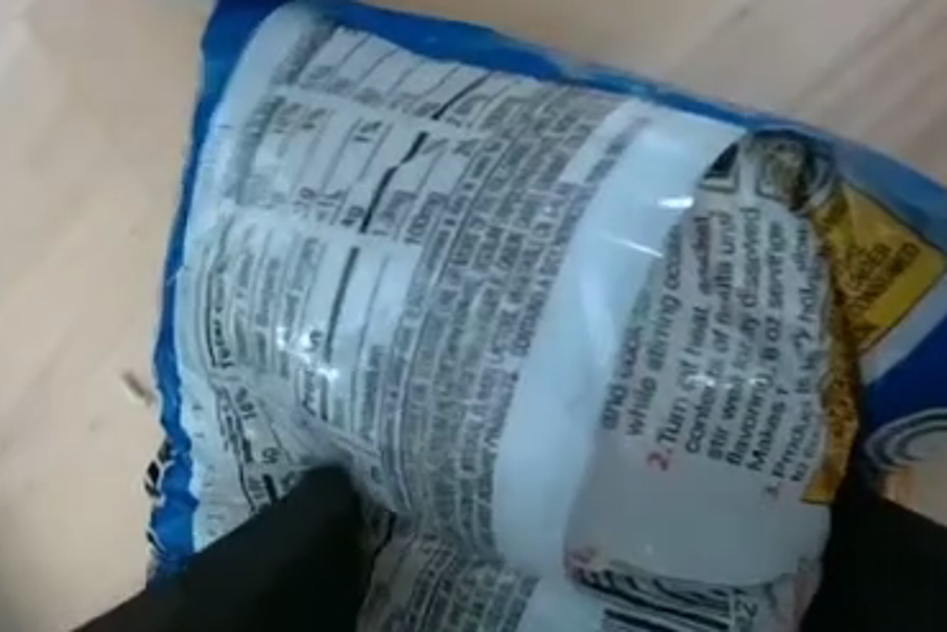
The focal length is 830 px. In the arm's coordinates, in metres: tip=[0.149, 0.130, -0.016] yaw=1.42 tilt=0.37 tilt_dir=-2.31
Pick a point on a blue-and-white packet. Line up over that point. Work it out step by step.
Blue-and-white packet: at (546, 433)
Spot straight below the gripper: (578, 509)
Error right in the image ~ 0.004 m
Error up in the image ~ 0.018 m
Image right, in the arm's axes = (cos(yaw), sin(yaw)) = (cos(1.42), sin(1.42)) = (0.150, 0.989)
Image up, in the arm's axes = (-sin(yaw), cos(yaw)) = (-0.989, 0.150)
Move = error right * image right + error up * image up = 0.004 * (0.150, 0.989) + 0.018 * (-0.989, 0.150) = (-0.017, 0.007) m
New position = tip + move = (0.149, 0.130) + (-0.017, 0.007) = (0.132, 0.137) m
Length of the move = sqrt((-0.017)**2 + 0.007**2) = 0.018 m
Lined up before moving (within 0.02 m)? 0.018 < 0.02, so yes
